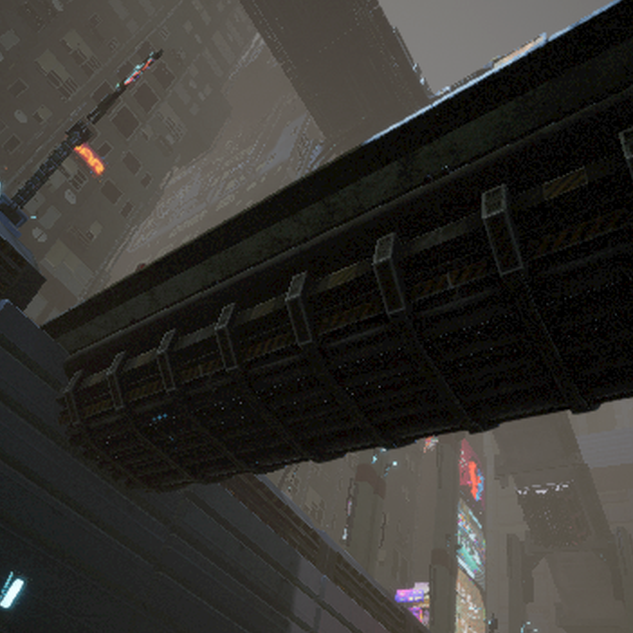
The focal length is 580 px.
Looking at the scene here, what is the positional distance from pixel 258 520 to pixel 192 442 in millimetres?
6057

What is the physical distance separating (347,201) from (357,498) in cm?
2308

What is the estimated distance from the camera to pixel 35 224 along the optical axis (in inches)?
938

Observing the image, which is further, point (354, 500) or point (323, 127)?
point (323, 127)

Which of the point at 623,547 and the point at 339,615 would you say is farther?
the point at 623,547

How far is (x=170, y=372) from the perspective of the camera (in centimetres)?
911

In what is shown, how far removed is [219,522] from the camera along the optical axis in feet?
45.7

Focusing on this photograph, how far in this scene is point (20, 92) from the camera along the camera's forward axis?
90.6 feet

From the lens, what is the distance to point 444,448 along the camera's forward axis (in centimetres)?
4048

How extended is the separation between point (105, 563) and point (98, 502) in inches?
48.5

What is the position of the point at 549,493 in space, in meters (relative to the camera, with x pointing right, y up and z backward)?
(16.50, -12.94, -43.10)

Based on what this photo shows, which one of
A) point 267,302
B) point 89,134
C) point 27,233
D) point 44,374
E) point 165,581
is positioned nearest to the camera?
point 267,302

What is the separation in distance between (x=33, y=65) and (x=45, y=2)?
2.87 m

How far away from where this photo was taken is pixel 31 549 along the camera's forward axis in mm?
9650

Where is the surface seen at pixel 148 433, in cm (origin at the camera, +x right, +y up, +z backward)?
(-308, -215, -1009)

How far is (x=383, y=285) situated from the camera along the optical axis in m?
7.34

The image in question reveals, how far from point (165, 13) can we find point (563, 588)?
50.7 metres

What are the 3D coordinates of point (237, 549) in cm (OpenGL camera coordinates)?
(-202, -592, -1392)

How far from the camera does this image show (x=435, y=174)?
8.11 meters

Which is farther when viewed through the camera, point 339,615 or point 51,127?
point 51,127

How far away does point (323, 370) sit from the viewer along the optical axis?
7952 mm

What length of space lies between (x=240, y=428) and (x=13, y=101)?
24965mm

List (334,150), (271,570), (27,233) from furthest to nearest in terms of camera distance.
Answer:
1. (334,150)
2. (27,233)
3. (271,570)
